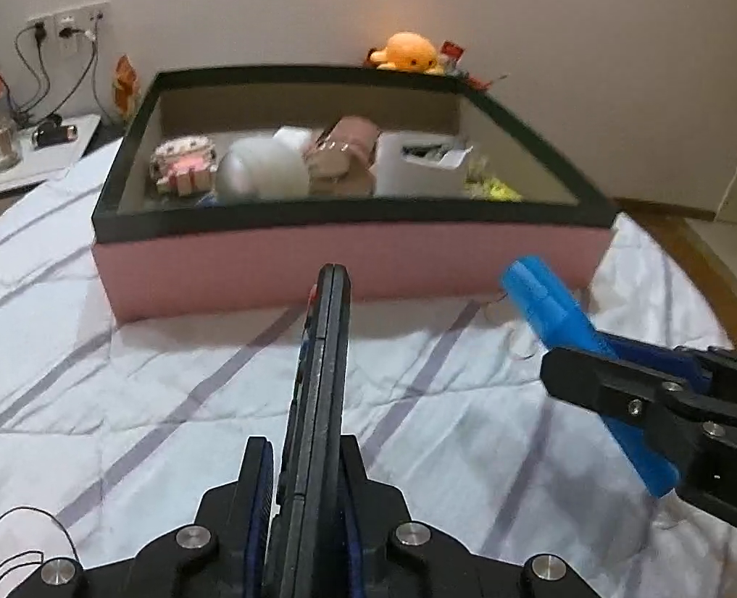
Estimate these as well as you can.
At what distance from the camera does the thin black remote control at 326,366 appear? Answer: About 12.3 centimeters.
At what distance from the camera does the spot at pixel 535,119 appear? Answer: About 158.5 centimeters.
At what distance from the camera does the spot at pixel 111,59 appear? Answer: About 97.5 centimeters.
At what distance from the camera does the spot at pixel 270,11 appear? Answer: About 105.9 centimeters.
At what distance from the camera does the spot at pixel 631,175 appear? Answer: About 194.7 centimeters.
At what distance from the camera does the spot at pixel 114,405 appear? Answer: About 15.8 centimeters.
